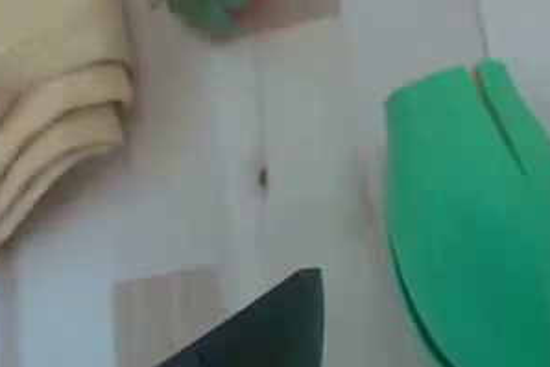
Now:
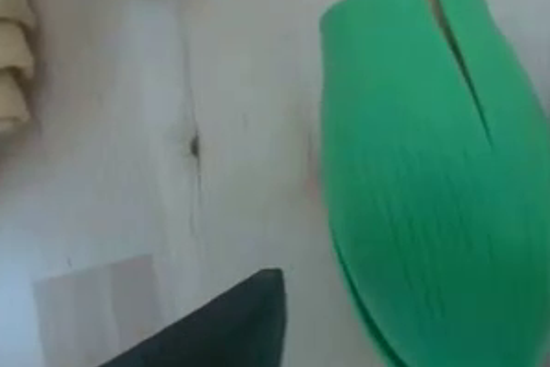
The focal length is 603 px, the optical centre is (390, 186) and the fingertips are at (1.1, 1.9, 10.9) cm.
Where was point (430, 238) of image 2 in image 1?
[480, 270]
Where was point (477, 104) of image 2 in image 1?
[519, 168]
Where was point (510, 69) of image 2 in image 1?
[540, 139]
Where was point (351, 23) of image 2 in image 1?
[415, 101]
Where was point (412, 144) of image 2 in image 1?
[464, 196]
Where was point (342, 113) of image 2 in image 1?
[406, 169]
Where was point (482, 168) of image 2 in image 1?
[521, 219]
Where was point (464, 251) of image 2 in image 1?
[507, 281]
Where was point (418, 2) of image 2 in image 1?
[467, 87]
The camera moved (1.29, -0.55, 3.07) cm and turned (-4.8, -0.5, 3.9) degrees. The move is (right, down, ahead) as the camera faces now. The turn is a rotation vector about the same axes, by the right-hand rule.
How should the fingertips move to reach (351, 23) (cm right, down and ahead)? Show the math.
Same point in image 1: (415, 101)
Lens distortion: small
With the camera's turn undone = (415, 101) rotated by (4.8, 0.5, -3.9) degrees = (413, 47)
Parallax in x = 413 - 351 = 62 px
Pixels from centre = 413 - 390 = 23 px
Depth = (focal length × move right - pixels from centre × move ahead) / parallax = (603 × 1.29 - 23 × 3.07) / 62 = (777.87 - 70.61) / 62 = 707.26 / 62 = 11.4 cm
Right of the camera = (x - centre x) × depth / focal length = (351 - 390) × 11.4 / 603 = -0.7 cm
Down from the camera = (y - centre y) × depth / focal length = (23 - 186) × 11.4 / 603 = -3.1 cm
Offset = (right, down, depth) - fingertips = (-0.7, -3.1, 11.4) - (1.1, 1.9, 10.9) = (-1.8, -5.0, 0.5) cm
Between the fingers? no
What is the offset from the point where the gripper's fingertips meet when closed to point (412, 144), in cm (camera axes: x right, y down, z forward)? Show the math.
Same point in image 1: (464, 196)
Lens distortion: small
With the camera's turn undone = (464, 196) rotated by (4.8, 0.5, -3.9) degrees = (468, 140)
Parallax in x = 468 - 412 = 56 px
Pixels from centre = 468 - 390 = 78 px
Depth = (focal length × move right - pixels from centre × move ahead) / parallax = (603 × 1.29 - 78 × 3.07) / 56 = (777.87 - 239.46) / 56 = 538.41 / 56 = 9.6 cm
Right of the camera = (x - centre x) × depth / focal length = (412 - 390) × 9.6 / 603 = 0.4 cm
Down from the camera = (y - centre y) × depth / focal length = (144 - 186) × 9.6 / 603 = -0.7 cm
Offset = (right, down, depth) - fingertips = (0.4, -0.7, 9.6) - (1.1, 1.9, 10.9) = (-0.7, -2.6, -1.3) cm
Between the fingers? no
